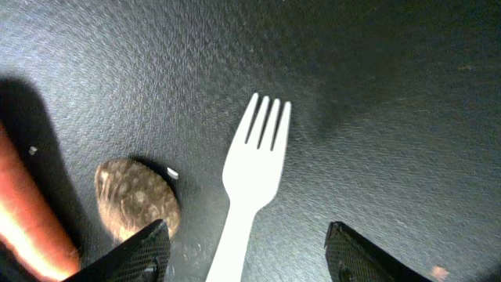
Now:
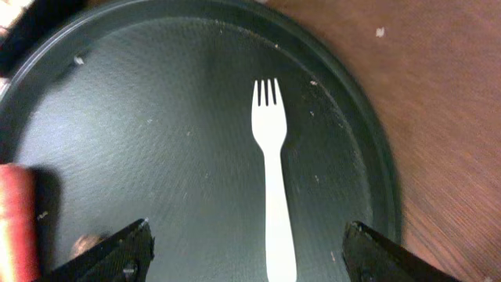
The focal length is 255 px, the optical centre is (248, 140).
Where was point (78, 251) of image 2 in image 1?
[102, 185]
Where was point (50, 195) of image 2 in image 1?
[29, 121]
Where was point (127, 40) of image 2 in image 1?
out of view
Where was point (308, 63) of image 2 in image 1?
out of view
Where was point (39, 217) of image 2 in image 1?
[30, 156]
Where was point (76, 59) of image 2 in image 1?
out of view
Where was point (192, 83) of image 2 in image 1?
out of view
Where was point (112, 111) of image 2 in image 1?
out of view
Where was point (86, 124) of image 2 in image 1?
out of view
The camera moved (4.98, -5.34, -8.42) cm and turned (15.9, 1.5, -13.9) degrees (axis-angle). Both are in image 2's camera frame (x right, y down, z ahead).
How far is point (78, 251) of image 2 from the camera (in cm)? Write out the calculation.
Same point in image 1: (102, 185)
Lens distortion: small
With the camera's turn undone = (102, 185) rotated by (-15.9, -1.5, 13.9) degrees = (66, 222)
Parallax in y = 222 - 251 = -29 px
Pixels from centre = 222 - 140 = 82 px
Depth = (focal length * move down - pixels from centre * move ahead) / parallax = (255 * (-5.34) - 82 * (-8.42)) / (-29) = (-1361.7 - (-690.44)) / (-29) = -671.26 / (-29) = 23.1 cm
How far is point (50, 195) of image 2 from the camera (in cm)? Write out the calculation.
Same point in image 1: (29, 121)
Lens distortion: small
With the camera's turn undone = (29, 121) rotated by (-15.9, -1.5, 13.9) degrees = (22, 138)
Parallax in y = 138 - 195 = -57 px
Pixels from centre = 138 - 140 = -2 px
Depth = (focal length * move down - pixels from centre * move ahead) / parallax = (255 * (-5.34) - (-2) * (-8.42)) / (-57) = (-1361.7 - 16.84) / (-57) = -1378.54 / (-57) = 24.2 cm
